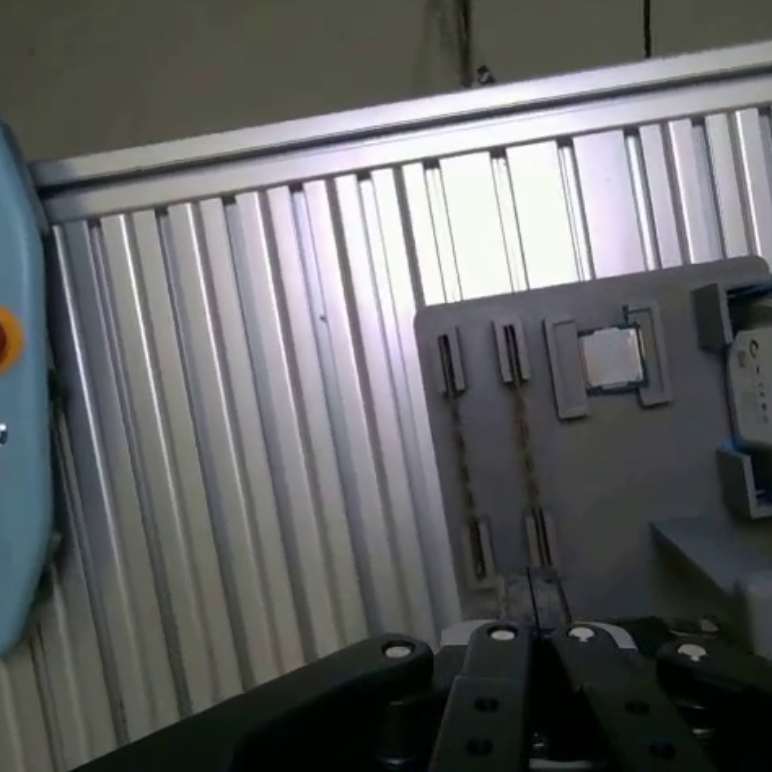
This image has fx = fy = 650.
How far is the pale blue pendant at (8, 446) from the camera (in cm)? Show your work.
True size ≈ 27.8 cm
Opposite edges: (8, 131), (8, 650)
Size in pixels = 650 - 131 = 519 px
Distance = focal length * true size / size in pixels = 650 * 27.8 / 519 = 34.8 cm
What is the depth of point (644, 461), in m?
0.369
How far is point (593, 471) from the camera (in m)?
0.369
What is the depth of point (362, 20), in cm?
99.2
